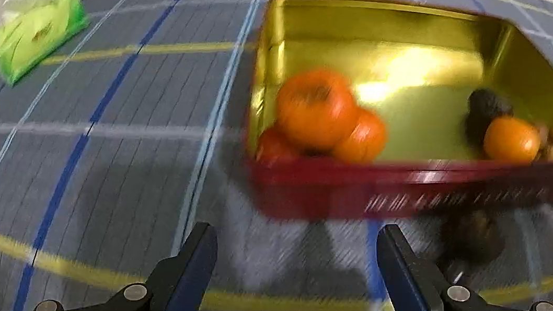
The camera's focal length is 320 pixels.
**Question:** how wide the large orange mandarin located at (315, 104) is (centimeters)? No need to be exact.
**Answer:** 4 cm

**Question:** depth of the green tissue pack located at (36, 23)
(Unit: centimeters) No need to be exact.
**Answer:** 27 cm

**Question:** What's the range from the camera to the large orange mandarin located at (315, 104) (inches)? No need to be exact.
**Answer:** 6 in

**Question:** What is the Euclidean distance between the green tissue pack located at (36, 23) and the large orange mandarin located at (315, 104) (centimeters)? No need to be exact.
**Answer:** 36 cm

